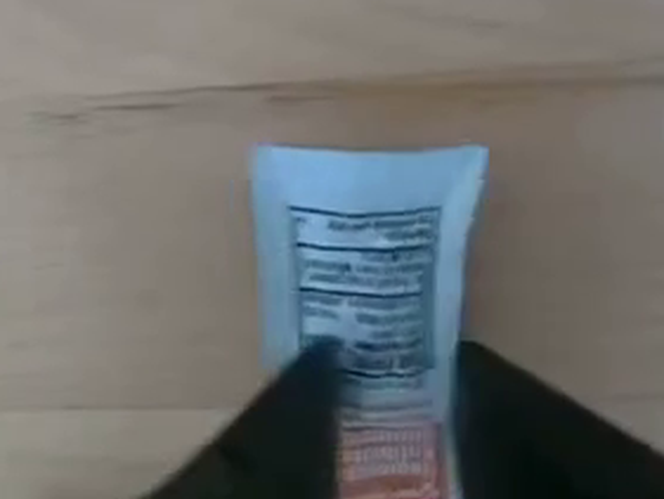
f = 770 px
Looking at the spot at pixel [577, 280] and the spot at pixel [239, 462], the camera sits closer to the spot at pixel [239, 462].
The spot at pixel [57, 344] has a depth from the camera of 0.111 m.
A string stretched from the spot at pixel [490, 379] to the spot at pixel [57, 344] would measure 0.062 m.
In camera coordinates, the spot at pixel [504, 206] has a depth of 0.100 m.
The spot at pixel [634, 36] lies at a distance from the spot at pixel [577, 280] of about 0.031 m.
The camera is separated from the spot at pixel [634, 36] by 0.093 m.
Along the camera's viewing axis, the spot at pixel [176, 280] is 0.106 m out.
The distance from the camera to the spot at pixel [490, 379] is 0.091 m.
